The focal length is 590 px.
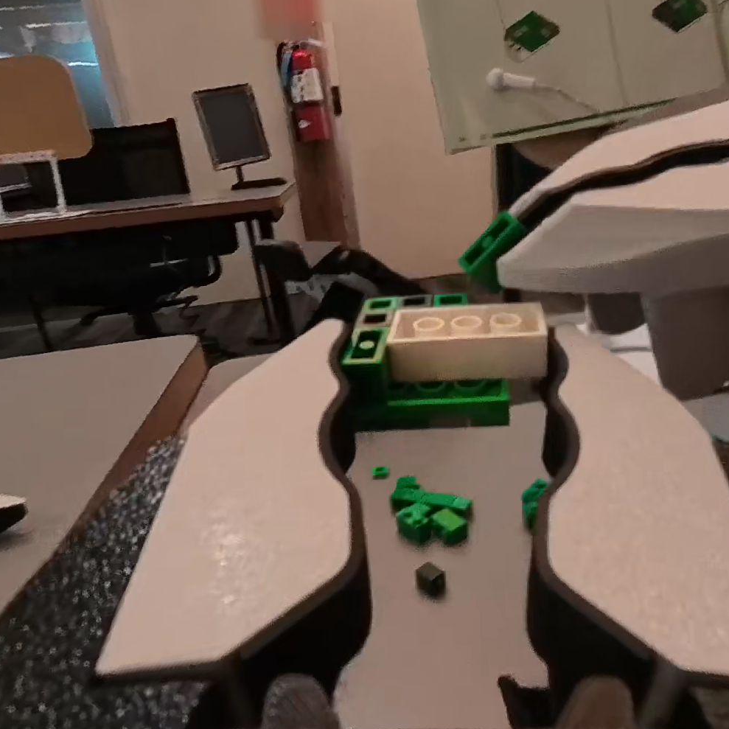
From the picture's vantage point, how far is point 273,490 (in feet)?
0.280

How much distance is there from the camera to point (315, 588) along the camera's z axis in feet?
0.232

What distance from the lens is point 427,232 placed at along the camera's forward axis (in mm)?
3878

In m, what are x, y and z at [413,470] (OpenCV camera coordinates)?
(0.030, 0.060, 0.332)

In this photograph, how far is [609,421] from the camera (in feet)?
0.301

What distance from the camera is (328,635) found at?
7.2 cm

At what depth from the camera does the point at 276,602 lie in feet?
0.228

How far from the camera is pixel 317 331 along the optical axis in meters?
0.122

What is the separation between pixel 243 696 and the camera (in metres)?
0.066

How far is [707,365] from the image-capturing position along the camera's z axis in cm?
13.7
